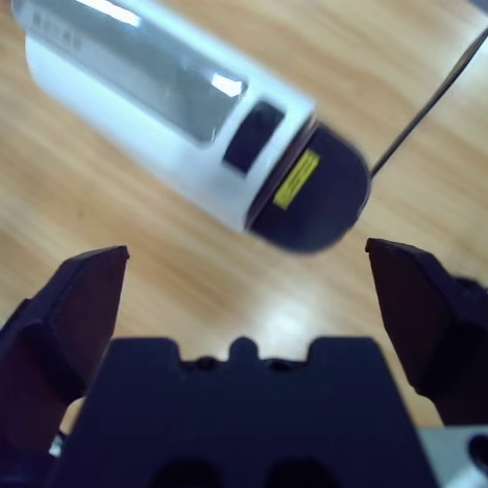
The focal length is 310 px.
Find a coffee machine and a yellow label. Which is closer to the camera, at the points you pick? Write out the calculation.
Coffee machine: at (161, 100), depth ≈ 19.7 cm
Yellow label: at (297, 177), depth ≈ 24.2 cm
Depths: 19.7 < 24.2
Answer: coffee machine
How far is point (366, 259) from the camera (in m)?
0.408
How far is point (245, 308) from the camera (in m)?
0.418
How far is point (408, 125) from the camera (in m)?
0.396
